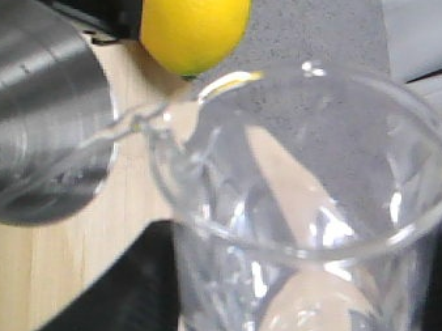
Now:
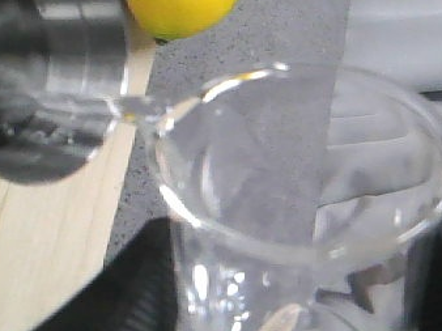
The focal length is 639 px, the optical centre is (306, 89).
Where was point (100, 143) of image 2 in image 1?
[105, 174]
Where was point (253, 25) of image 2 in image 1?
[284, 39]
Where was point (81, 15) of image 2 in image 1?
[52, 66]
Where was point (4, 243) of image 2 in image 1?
hidden
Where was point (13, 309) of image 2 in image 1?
out of view
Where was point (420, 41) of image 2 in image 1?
out of view
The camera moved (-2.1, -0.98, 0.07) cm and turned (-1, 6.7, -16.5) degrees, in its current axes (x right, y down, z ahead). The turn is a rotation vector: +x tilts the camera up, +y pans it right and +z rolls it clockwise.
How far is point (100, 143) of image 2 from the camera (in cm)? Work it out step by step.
In image 1: (105, 174)
Lens distortion: small
With the camera's turn undone = (105, 174) rotated by (1, -6.7, 16.5) degrees = (5, 92)
Shift in x = 5 − 100 = -95 px
Pixels from centre = 5 − 306 = -301 px
Depth = (focal length × move right − pixels from centre × move ahead) / shift = (639 × (-2.1) − (-301) × 0.07) / (-95) = (-1341.9 − (-21.07)) / (-95) = -1320.83 / (-95) = 13.9 cm
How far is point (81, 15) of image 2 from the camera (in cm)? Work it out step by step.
In image 1: (52, 66)
Lens distortion: small
With the camera's turn undone = (52, 66) rotated by (1, -6.7, 16.5) degrees = (-19, -33)
Shift in x = -19 − 81 = -100 px
Pixels from centre = -19 − 306 = -325 px
Depth = (focal length × move right − pixels from centre × move ahead) / shift = (639 × (-2.1) − (-325) × 0.07) / (-100) = (-1341.9 − (-22.75)) / (-100) = -1319.15 / (-100) = 13.2 cm
